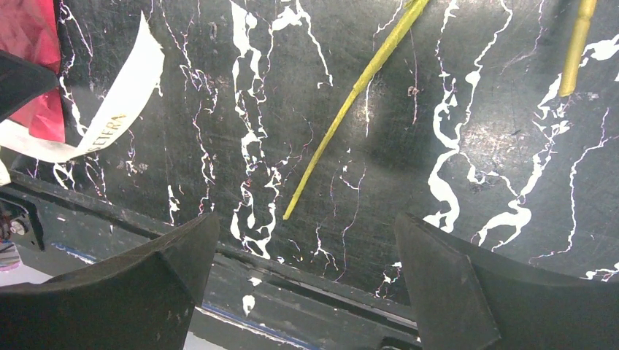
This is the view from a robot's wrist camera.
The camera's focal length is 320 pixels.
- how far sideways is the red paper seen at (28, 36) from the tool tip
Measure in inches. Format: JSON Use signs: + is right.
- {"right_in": -9}
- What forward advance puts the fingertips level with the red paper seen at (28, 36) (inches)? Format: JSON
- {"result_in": 7}
